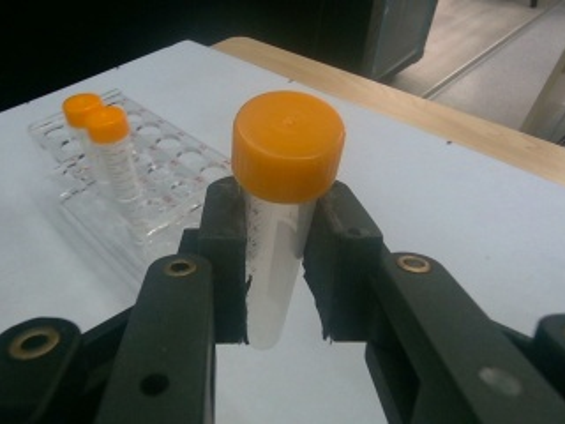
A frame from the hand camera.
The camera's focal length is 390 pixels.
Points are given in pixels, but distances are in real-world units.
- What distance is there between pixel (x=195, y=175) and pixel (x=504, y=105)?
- 1.947 metres
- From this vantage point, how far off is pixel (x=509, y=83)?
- 1.954 metres
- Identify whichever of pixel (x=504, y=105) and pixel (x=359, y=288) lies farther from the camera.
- Pixel (x=504, y=105)
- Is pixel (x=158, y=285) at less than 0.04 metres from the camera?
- No
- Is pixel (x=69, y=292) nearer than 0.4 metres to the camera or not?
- Yes
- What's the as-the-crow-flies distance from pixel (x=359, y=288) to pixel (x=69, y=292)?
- 0.239 metres
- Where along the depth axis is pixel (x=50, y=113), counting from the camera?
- 0.411 metres
